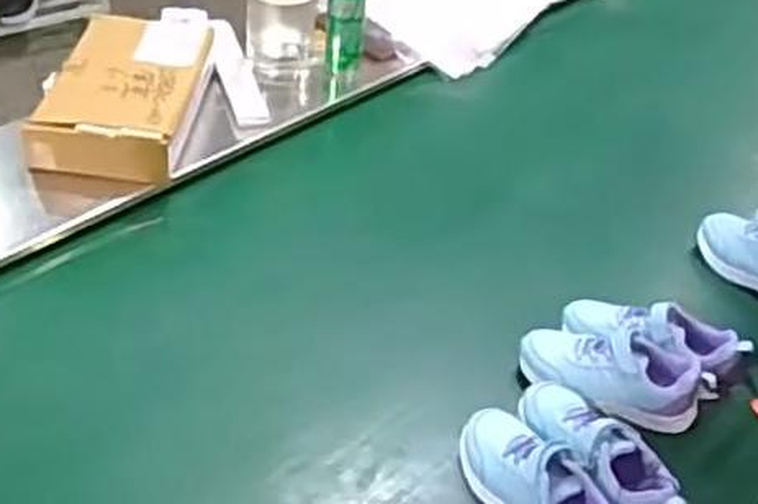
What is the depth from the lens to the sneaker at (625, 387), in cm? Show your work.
Edge pixels: (521, 338), (698, 412)
Actual size parallel to the image plane: about 20.7 cm
Size in the image = sqrt((698 - 521)^2 + (412 - 338)^2) = 192 px
Focal length: about 960 px
Depth = focal length * actual size / size in the image = 960 * 20.7 / 192 = 103.5 cm
